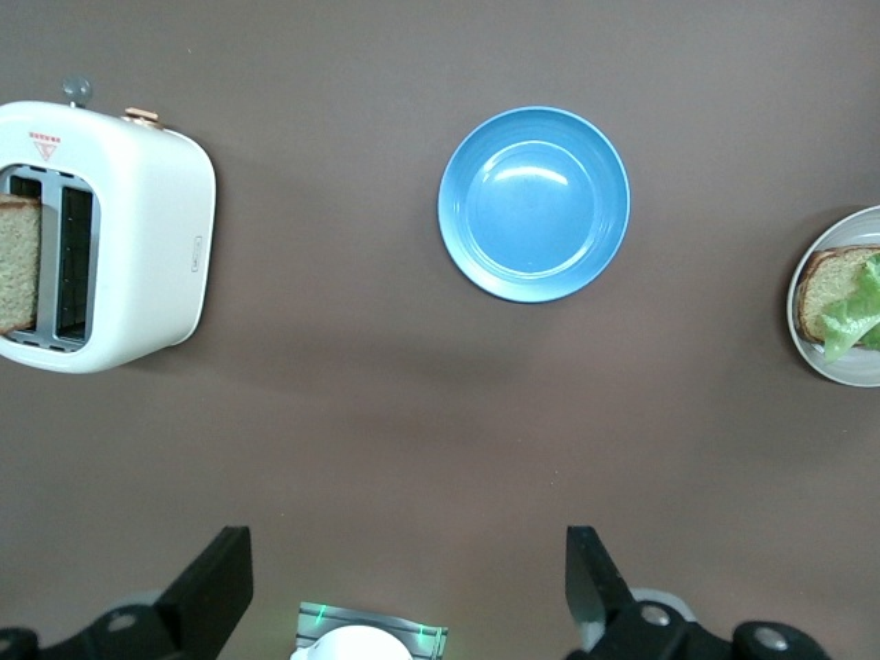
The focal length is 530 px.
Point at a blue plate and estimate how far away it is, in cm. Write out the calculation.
Pixel: (532, 205)
Endpoints: (534, 107), (534, 301)
Span in pixels = 301 - 107 = 194 px
Real span ~ 19.9 cm
Depth = focal length * real span / span in pixels = 530 * 19.9 / 194 = 54.4 cm
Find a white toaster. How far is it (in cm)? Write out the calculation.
Pixel: (124, 186)
Endpoints: (107, 116), (107, 367)
Span in pixels = 367 - 116 = 251 px
Real span ~ 21.2 cm
Depth = focal length * real span / span in pixels = 530 * 21.2 / 251 = 44.8 cm
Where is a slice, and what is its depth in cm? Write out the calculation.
Pixel: (19, 212)
Endpoints: (20, 197), (20, 327)
Span in pixels = 327 - 197 = 130 px
Real span ~ 10.8 cm
Depth = focal length * real span / span in pixels = 530 * 10.8 / 130 = 44.0 cm
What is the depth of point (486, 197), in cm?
57.3
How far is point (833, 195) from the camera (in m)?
0.57
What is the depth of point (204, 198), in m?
0.55
